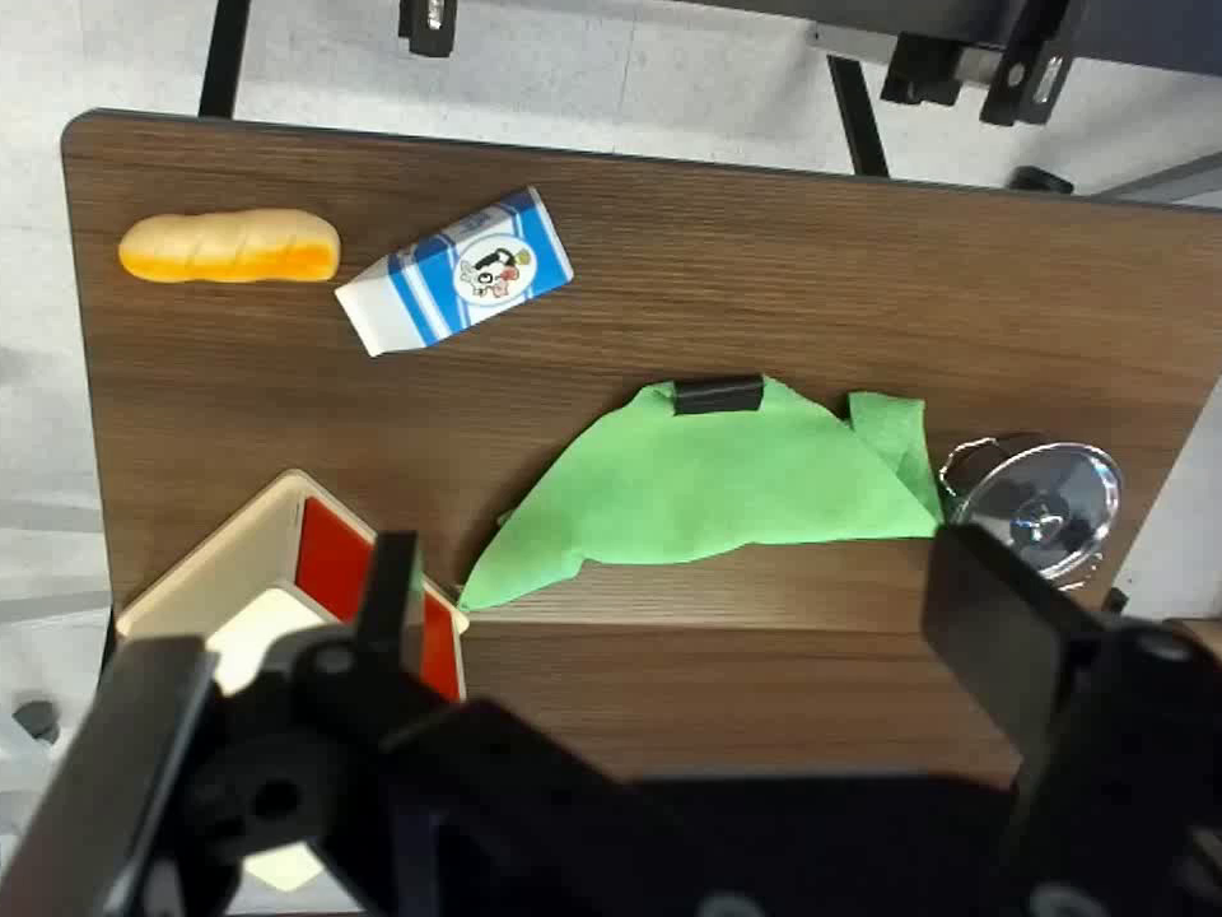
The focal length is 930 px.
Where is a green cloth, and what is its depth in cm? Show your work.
Location: (670, 488)
Edges: (520, 504), (923, 439)
Size in pixels = √((923 - 520)² + (504 - 439)²) = 408 px
True size ≈ 24.2 cm
Distance = focal length · true size / size in pixels = 930 · 24.2 / 408 = 55.2 cm
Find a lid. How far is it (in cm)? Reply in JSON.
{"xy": [1044, 501], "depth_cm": 56.2}
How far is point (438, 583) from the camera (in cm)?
59.1
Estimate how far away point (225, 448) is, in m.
0.532
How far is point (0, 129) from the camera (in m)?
1.146
